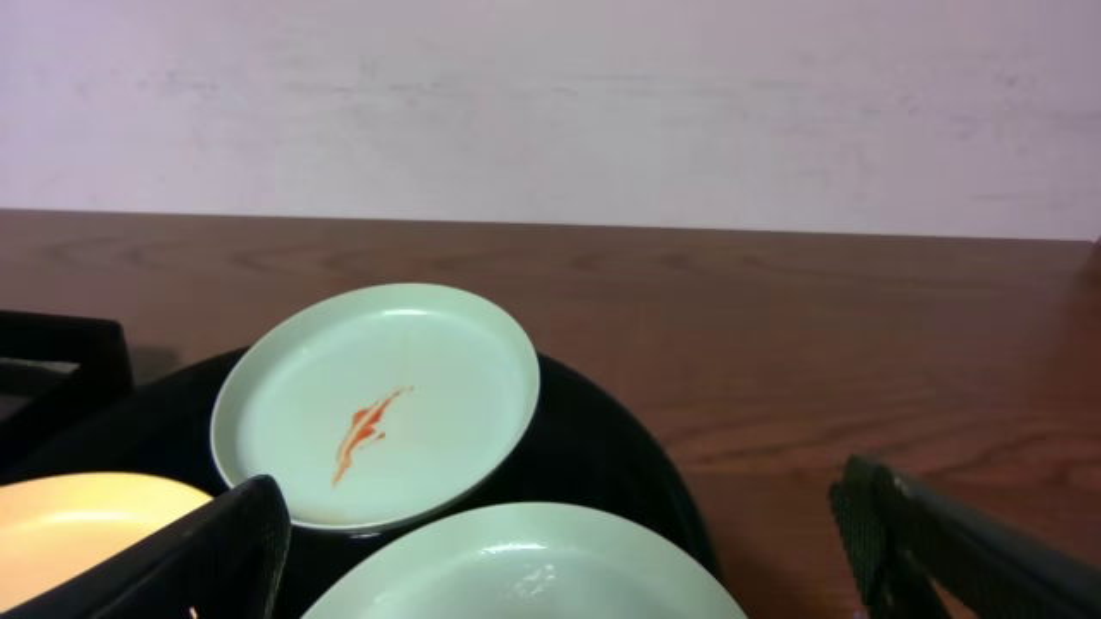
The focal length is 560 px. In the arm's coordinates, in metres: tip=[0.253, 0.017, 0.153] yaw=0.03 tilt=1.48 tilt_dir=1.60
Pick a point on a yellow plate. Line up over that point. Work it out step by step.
Yellow plate: pixel (74, 516)
Going straight down, the gripper lands: below the picture
Offset right in the picture ~ -0.222 m
Offset up in the picture ~ 0.112 m
Picture right, in the arm's axes = (cos(yaw), sin(yaw)) = (cos(0.03), sin(0.03)) = (1.000, 0.030)
Picture up, in the arm's axes = (-sin(yaw), cos(yaw)) = (-0.030, 1.000)
Move = offset right * picture right + offset up * picture up = -0.222 * (1.000, 0.030) + 0.112 * (-0.030, 1.000) = (-0.225, 0.105) m
New position = tip + move = (0.253, 0.017) + (-0.225, 0.105) = (0.028, 0.122) m
Distance to move = sqrt((-0.225)**2 + 0.105**2) = 0.248 m
Lined up before moving (within 0.02 m)? 0.248 >= 0.02, so no
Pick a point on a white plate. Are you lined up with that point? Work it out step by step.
White plate: pixel (410, 353)
Going straight down, the gripper lands: below the picture
Offset right in the picture ~ -0.087 m
Offset up in the picture ~ 0.233 m
Picture right, in the arm's axes = (cos(yaw), sin(yaw)) = (cos(0.03), sin(0.03)) = (1.000, 0.030)
Picture up, in the arm's axes = (-sin(yaw), cos(yaw)) = (-0.030, 1.000)
Move = offset right * picture right + offset up * picture up = -0.087 * (1.000, 0.030) + 0.233 * (-0.030, 1.000) = (-0.094, 0.230) m
New position = tip + move = (0.253, 0.017) + (-0.094, 0.230) = (0.159, 0.247) m
Distance to move = sqrt((-0.094)**2 + 0.230**2) = 0.248 m
Lined up (within 0.02 m)? 0.248 >= 0.02, so no
